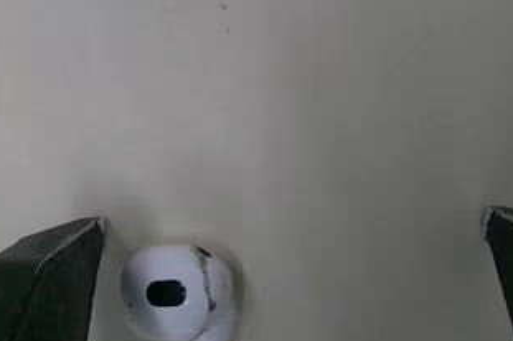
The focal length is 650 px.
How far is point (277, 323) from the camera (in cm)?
10.7
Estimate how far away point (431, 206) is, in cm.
10.0
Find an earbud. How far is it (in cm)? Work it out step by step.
Pixel: (178, 298)
Opposite edges: (142, 337), (231, 328)
Apparent size = √((231 - 142)² + (337 - 328)²) = 89 px
Physical size ≈ 1.4 cm
Distance = focal length × physical size / apparent size = 650 × 1.4 / 89 = 10.2 cm
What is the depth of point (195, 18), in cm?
9.4
